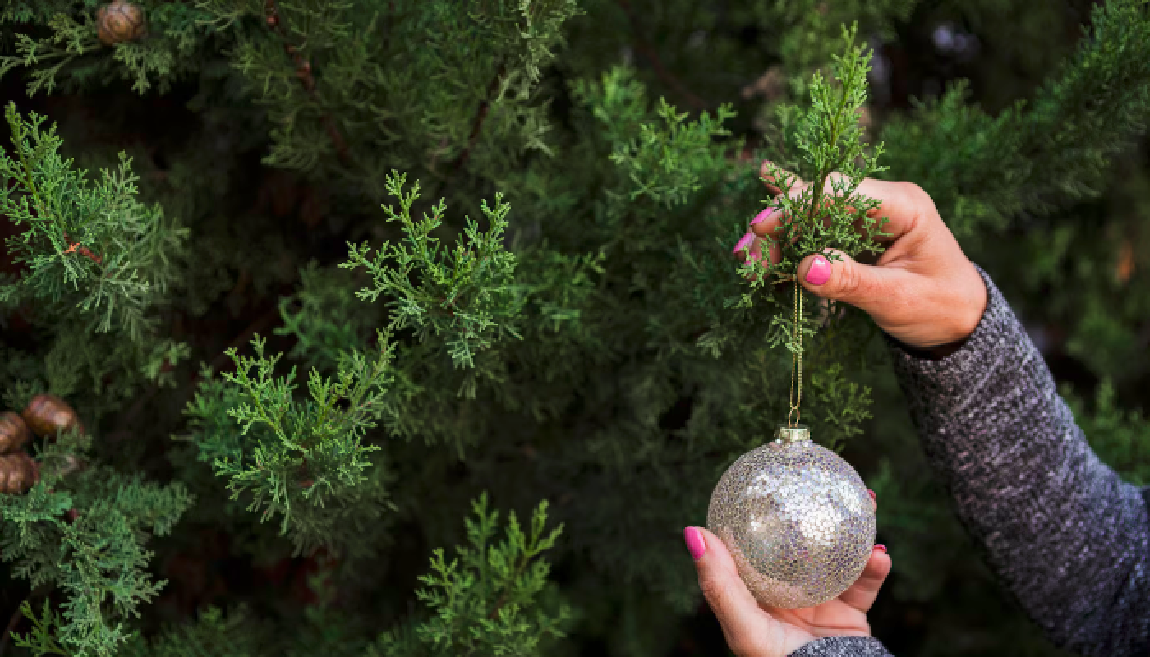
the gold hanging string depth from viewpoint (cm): 56.2
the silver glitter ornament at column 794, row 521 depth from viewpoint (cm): 48.1
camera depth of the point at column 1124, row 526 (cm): 66.8
